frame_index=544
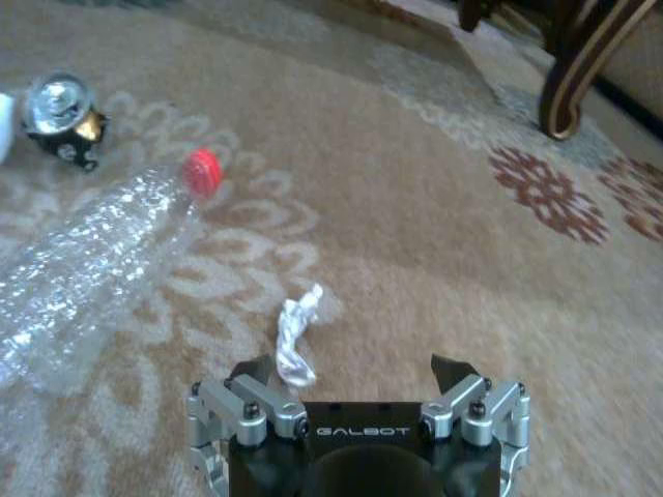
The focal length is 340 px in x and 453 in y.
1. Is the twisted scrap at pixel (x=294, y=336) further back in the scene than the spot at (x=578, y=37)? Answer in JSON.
{"answer": false}
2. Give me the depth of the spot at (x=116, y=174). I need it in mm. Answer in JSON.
{"answer_mm": 326}
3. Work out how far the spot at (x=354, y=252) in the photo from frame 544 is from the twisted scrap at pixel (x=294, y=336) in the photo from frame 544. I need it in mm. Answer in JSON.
{"answer_mm": 113}
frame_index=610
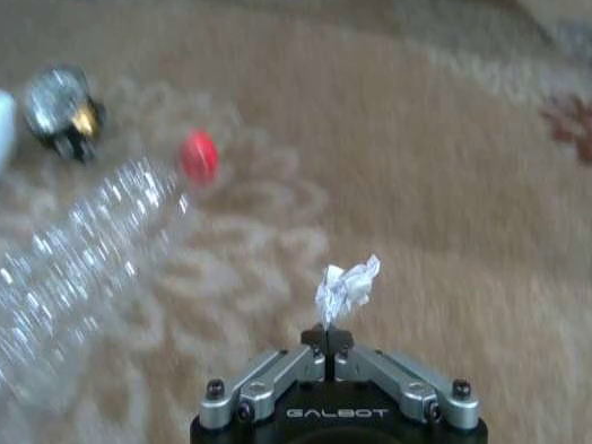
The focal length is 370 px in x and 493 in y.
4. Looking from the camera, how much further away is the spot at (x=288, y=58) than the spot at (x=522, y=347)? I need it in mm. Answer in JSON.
{"answer_mm": 257}
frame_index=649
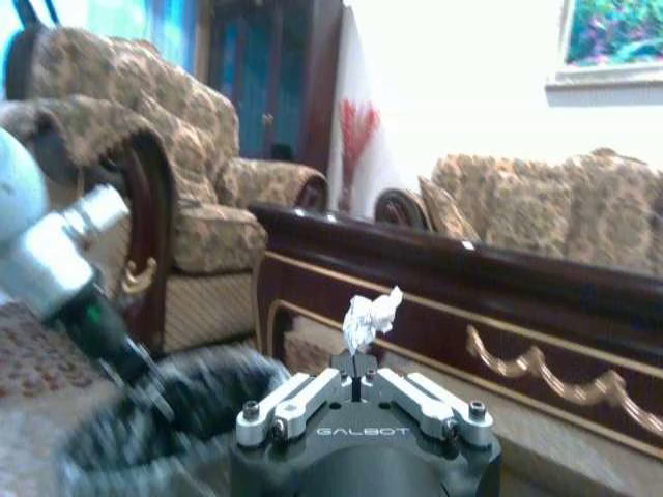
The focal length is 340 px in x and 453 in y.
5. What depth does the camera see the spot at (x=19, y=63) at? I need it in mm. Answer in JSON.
{"answer_mm": 1381}
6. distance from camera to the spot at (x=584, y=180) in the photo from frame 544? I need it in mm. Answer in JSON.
{"answer_mm": 645}
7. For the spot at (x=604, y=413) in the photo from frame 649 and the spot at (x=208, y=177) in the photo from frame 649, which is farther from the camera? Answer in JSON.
{"answer": "spot at (x=208, y=177) in the photo from frame 649"}
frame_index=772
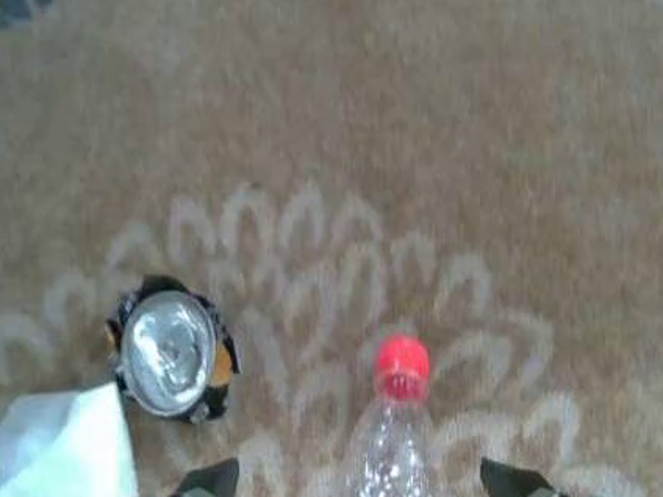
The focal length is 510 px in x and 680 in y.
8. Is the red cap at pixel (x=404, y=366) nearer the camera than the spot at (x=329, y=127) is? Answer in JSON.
{"answer": true}
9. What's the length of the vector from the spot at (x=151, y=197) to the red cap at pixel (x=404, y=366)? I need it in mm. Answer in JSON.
{"answer_mm": 220}
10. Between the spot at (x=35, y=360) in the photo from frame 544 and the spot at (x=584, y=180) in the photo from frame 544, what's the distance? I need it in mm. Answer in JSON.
{"answer_mm": 816}
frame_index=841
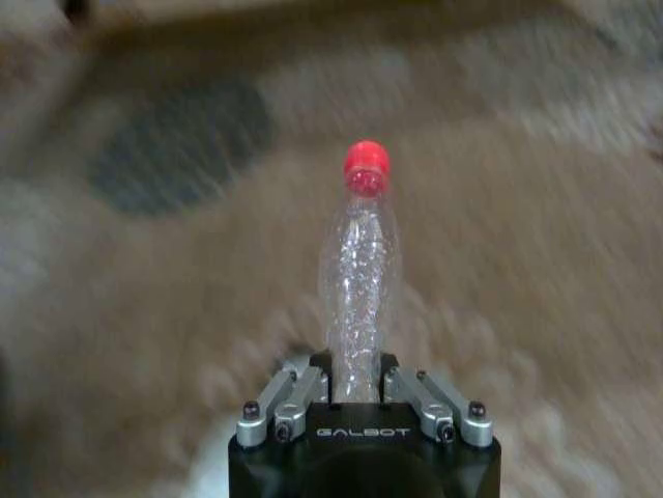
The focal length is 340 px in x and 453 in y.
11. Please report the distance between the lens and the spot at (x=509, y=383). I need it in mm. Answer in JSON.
{"answer_mm": 379}
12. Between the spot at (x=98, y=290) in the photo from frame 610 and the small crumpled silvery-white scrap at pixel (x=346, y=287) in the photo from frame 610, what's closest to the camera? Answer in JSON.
{"answer": "small crumpled silvery-white scrap at pixel (x=346, y=287) in the photo from frame 610"}
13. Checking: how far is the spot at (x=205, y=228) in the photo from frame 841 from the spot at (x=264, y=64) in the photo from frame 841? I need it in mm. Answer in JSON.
{"answer_mm": 451}
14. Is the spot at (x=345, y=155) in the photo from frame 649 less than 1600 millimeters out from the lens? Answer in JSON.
{"answer": false}
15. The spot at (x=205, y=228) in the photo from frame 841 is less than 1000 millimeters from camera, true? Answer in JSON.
{"answer": true}
